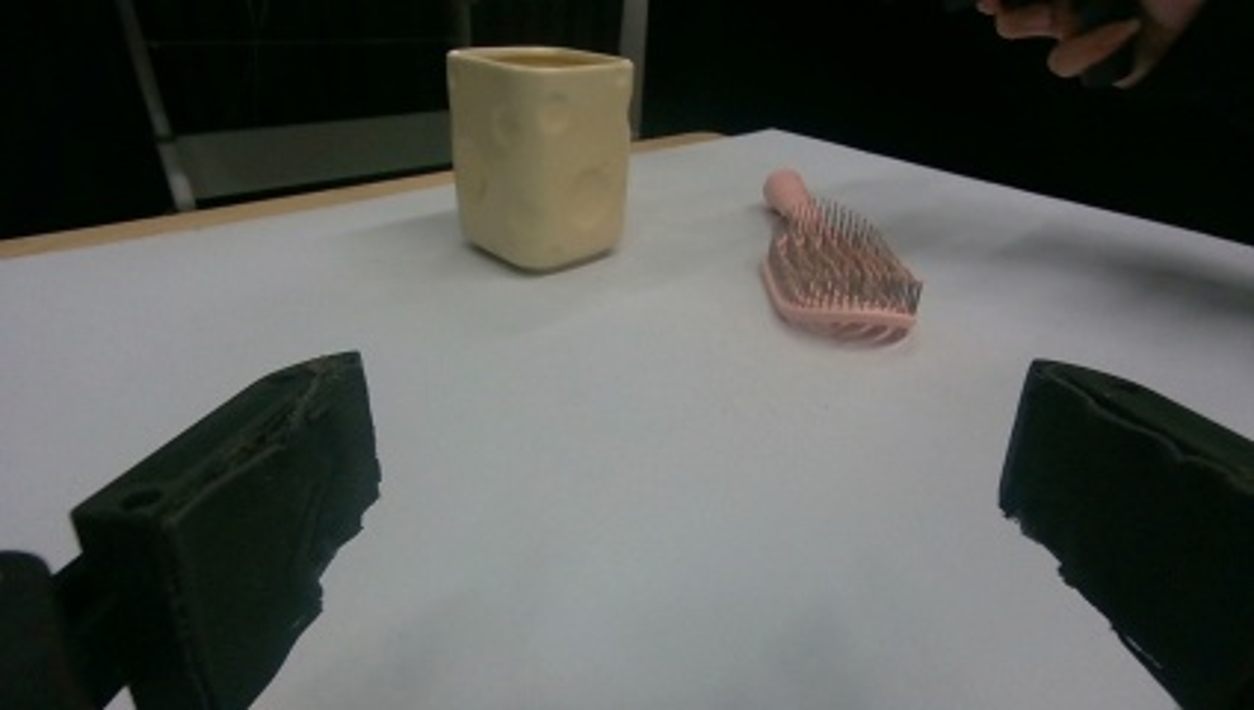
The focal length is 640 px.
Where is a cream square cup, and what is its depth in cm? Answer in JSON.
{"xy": [536, 96], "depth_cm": 31.4}
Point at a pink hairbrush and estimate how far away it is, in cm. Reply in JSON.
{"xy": [841, 288], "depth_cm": 34.2}
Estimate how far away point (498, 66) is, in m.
0.316
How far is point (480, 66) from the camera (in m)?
0.324
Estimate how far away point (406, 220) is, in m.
0.437
